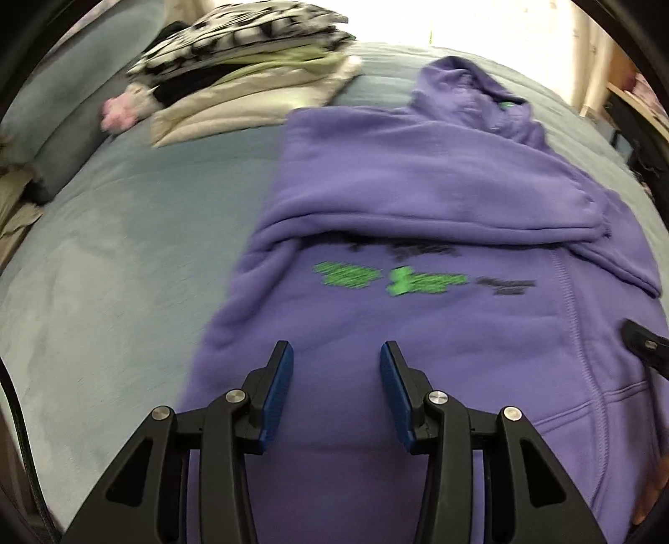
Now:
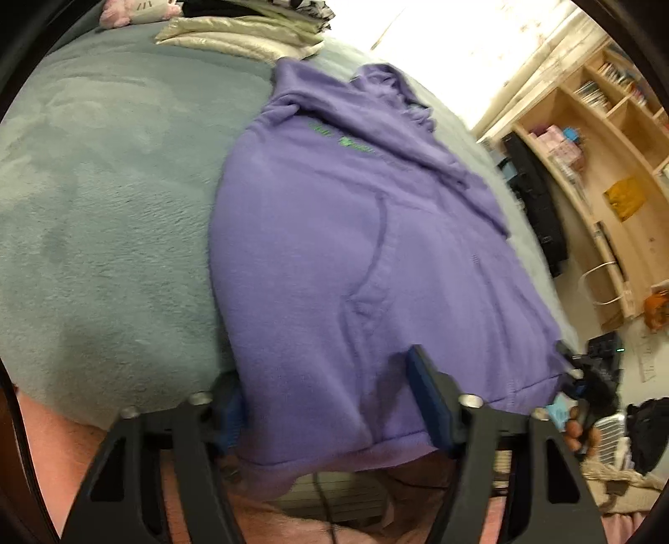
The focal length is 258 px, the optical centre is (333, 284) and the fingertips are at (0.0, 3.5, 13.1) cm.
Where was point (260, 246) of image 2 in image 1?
out of view
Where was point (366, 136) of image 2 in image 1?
[444, 235]
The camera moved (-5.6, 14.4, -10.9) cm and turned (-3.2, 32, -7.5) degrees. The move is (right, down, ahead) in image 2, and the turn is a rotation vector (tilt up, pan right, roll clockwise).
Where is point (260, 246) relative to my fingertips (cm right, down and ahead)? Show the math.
Match in image 1: out of view, so can't triangulate
Depth by eye ≈ 11.6 cm
Right of the camera = (x - centre x) * depth / focal length = (260 - 333) * 11.6 / 258 = -3.3 cm
Down from the camera = (y - centre y) * depth / focal length = (246 - 284) * 11.6 / 258 = -1.7 cm
Offset = (right, down, depth) - fingertips = (-3.3, -1.7, 11.6) - (0.0, 3.5, 13.1) = (-3.3, -5.2, -1.5) cm
Between the fingers? no
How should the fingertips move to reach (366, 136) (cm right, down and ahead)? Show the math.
Match in image 1: (444, 235)
Lens distortion: too large to triangulate
Depth by eye ≈ 27.2 cm
Right of the camera ≈ 3.9 cm
Down from the camera ≈ -17.8 cm
Offset = (right, down, depth) - fingertips = (3.9, -17.8, 27.2) - (0.0, 3.5, 13.1) = (3.9, -21.3, 14.1) cm
Between the fingers? no
